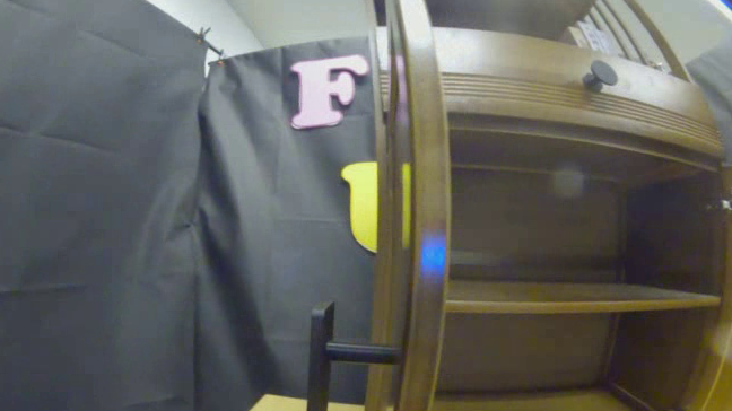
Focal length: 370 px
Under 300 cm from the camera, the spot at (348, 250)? yes
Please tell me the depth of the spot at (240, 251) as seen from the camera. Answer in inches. 44.6 in
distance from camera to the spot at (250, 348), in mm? 1058 mm
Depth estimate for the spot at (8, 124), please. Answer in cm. 53.4 cm
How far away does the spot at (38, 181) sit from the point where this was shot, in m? 0.637 m
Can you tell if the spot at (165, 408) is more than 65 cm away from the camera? yes
